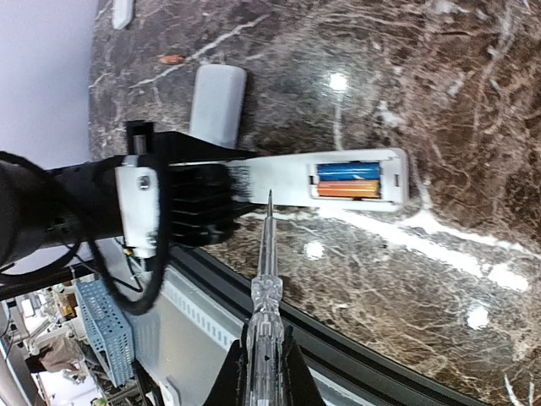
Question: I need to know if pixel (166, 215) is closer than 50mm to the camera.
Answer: No.

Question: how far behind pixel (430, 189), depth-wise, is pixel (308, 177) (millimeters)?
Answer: 33

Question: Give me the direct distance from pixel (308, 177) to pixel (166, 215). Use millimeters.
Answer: 108

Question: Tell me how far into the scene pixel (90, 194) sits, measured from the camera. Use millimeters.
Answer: 161

